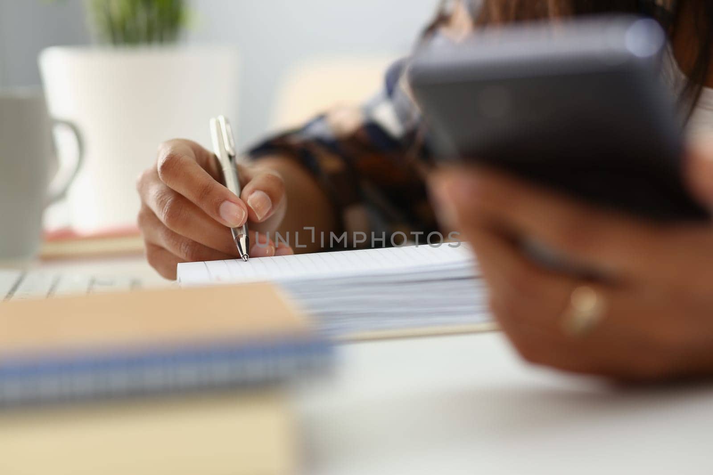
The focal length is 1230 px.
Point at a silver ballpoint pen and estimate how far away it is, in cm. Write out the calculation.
Pixel: (229, 174)
Edge pixels: (219, 115), (246, 259)
Size in the image = √((246 − 219)² + (259 − 115)²) = 147 px
Physical size ≈ 9.5 cm
Distance from the camera = focal length × physical size ÷ size in the image = 1230 × 9.5 ÷ 147 = 79.5 cm
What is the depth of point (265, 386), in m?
0.471
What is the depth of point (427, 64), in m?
0.482
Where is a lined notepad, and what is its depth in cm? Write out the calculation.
Pixel: (368, 287)
Edge pixels: (178, 272), (483, 295)
Size in the image = √((483 − 178)² + (295 − 272)²) = 306 px
Physical size ≈ 15.7 cm
Distance from the camera = focal length × physical size ÷ size in the image = 1230 × 15.7 ÷ 306 = 63.1 cm
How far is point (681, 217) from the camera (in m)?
0.490
